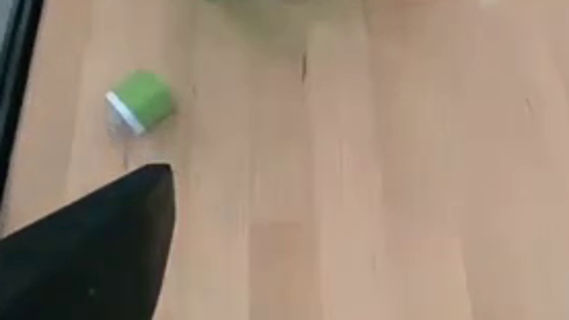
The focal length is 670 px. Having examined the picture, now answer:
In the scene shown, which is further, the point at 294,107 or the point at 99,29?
the point at 99,29

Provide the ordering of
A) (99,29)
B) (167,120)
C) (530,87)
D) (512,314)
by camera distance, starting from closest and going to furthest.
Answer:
(512,314) → (530,87) → (167,120) → (99,29)

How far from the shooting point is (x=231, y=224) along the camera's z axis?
48.0 centimetres

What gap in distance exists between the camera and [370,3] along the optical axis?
21.20 inches

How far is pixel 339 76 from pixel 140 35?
0.18 metres

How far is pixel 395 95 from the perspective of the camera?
499 mm

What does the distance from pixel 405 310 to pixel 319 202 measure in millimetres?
94

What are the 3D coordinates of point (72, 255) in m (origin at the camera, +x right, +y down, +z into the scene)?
(-0.023, 0.010, 0.077)

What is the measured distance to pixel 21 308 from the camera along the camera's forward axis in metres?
0.07

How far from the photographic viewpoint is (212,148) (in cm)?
50.8

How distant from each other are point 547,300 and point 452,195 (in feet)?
0.29

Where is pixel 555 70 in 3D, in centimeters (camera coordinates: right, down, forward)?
(20.4, -6.7, 48.4)

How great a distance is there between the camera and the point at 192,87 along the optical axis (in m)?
0.53

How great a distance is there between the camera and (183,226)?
19.13 inches

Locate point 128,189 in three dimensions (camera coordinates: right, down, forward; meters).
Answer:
(-0.022, 0.004, 0.096)

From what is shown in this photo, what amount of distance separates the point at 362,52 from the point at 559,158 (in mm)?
168

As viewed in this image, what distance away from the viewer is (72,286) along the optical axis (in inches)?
3.06

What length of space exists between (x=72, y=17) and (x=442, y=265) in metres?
0.38

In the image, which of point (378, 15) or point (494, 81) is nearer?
point (494, 81)

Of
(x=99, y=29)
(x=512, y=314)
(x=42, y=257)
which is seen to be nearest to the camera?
(x=42, y=257)

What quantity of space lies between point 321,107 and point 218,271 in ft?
0.46

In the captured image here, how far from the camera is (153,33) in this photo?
0.56 metres

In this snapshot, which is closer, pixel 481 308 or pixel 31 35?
pixel 481 308
